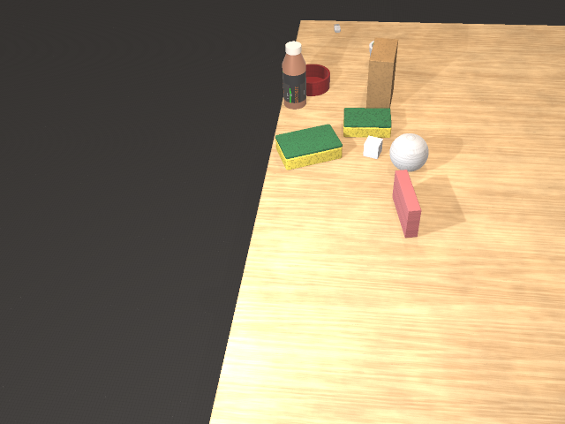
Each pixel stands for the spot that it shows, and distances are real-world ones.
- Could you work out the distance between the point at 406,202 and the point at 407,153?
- 131 millimetres
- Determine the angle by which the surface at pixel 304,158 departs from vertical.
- 2°
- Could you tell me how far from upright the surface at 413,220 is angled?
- 0°
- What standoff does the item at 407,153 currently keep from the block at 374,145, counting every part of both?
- 23 millimetres
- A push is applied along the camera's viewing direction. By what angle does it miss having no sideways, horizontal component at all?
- 46°
